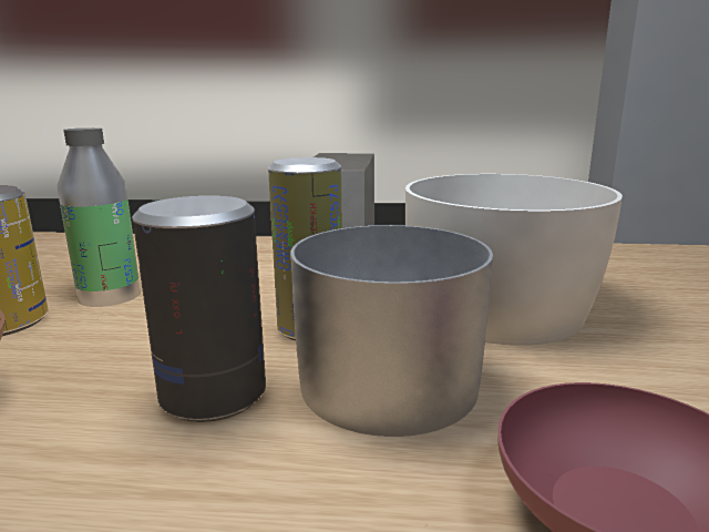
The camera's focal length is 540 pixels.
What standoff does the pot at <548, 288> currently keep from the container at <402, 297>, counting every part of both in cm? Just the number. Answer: 1.7
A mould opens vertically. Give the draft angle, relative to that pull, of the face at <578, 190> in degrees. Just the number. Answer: 1
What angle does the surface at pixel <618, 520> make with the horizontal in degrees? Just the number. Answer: 0
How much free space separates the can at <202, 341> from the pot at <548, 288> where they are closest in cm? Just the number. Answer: 13.8
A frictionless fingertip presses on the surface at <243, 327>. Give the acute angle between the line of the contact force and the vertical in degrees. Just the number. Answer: 90
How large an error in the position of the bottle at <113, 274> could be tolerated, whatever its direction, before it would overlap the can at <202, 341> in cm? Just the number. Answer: 16.5
